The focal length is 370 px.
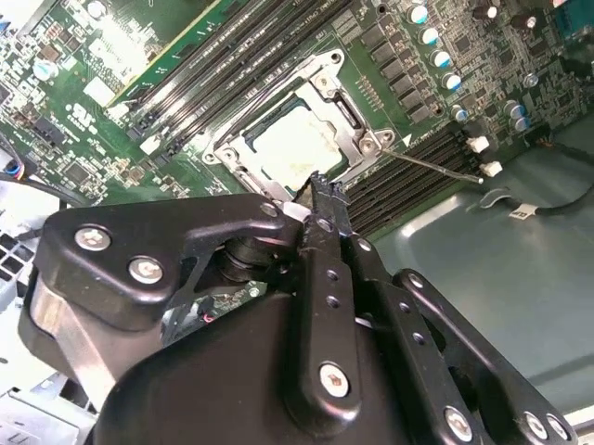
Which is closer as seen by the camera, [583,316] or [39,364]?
[583,316]

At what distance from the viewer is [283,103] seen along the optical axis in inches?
8.12

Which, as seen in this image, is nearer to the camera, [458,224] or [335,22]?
[335,22]

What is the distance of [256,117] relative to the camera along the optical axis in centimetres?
21.1

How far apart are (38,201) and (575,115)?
1.165 feet

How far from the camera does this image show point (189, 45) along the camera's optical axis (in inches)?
7.02

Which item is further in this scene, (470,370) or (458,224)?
(458,224)

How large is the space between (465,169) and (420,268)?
69 mm

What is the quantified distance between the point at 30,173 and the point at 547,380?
0.972 feet

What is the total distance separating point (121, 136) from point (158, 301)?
0.604 feet

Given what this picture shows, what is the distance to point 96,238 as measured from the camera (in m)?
0.070

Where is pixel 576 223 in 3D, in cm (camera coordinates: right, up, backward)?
(14.0, -0.2, -18.1)

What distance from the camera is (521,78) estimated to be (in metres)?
0.206

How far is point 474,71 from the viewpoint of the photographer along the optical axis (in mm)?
203

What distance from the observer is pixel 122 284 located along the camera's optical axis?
64 millimetres

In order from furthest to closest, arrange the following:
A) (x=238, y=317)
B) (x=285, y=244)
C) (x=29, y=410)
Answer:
(x=29, y=410), (x=285, y=244), (x=238, y=317)

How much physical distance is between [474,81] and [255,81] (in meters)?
0.123

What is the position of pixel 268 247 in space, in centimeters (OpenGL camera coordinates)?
(-0.8, -0.8, -10.9)

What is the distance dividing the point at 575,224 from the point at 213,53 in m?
0.203

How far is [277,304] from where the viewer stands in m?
0.083

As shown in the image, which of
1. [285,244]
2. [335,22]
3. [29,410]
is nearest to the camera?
[285,244]

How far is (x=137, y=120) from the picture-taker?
20.4cm

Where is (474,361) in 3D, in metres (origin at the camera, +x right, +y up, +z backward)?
(0.047, -0.036, -0.095)
